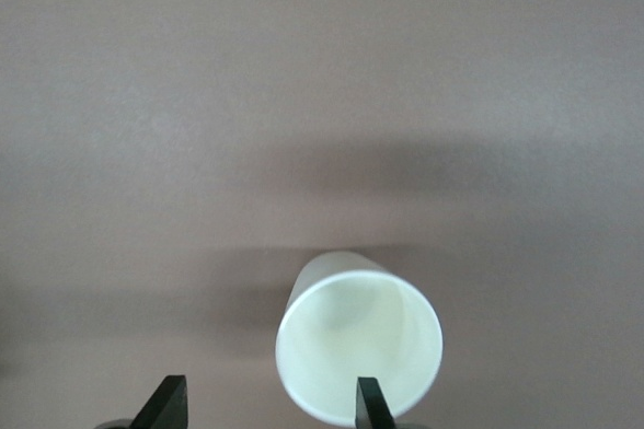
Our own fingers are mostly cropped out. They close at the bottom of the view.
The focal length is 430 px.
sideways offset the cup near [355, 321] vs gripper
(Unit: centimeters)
right: 4.8 centimeters
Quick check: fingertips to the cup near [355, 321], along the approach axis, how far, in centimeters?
11.2 centimeters
